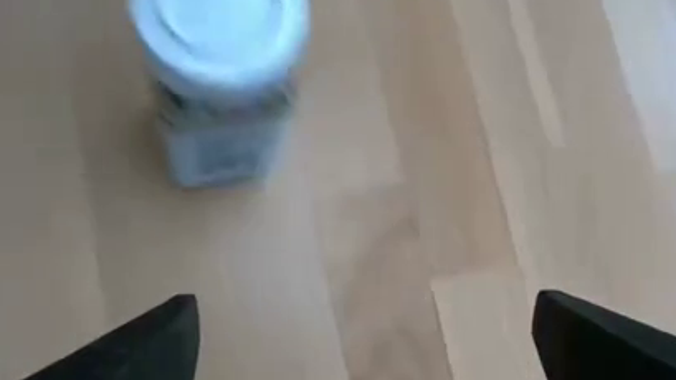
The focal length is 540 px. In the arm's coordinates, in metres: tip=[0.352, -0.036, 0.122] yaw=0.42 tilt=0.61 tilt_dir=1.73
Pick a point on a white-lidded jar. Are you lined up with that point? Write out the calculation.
White-lidded jar: at (220, 12)
Where the gripper would land, going straight down: (286, 347)
Gap right in the picture ≈ -0.032 m
Gap up in the picture ≈ 0.078 m
Picture right, in the arm's axes = (cos(yaw), sin(yaw)) = (cos(0.42), sin(0.42)) = (0.913, 0.408)
Picture up, in the arm's axes = (-sin(yaw), cos(yaw)) = (-0.408, 0.913)
Move = gap right * picture right + gap up * picture up = -0.032 * (0.913, 0.408) + 0.078 * (-0.408, 0.913) = (-0.061, 0.058) m
Goal = tip + move = (0.352, -0.036) + (-0.061, 0.058) = (0.291, 0.022) m
Distance to move = sqrt((-0.061)^2 + 0.058^2) = 0.084 m
Lined up (within 0.02 m)? 0.084 >= 0.02, so no
